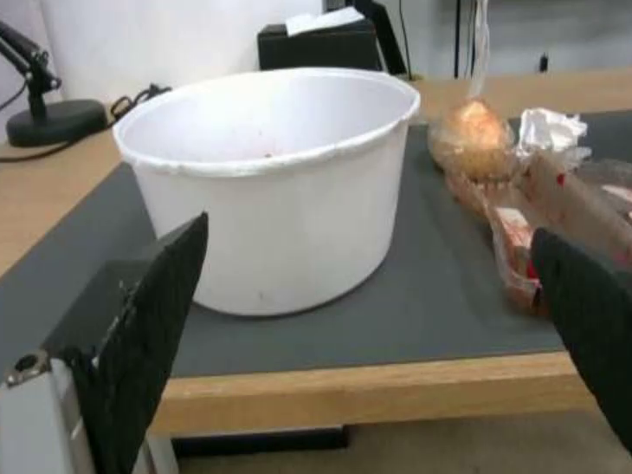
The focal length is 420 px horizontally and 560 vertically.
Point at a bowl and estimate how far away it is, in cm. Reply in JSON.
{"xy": [276, 179], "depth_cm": 23.9}
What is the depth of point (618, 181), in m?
0.395
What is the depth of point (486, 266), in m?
0.328
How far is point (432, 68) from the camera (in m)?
2.872
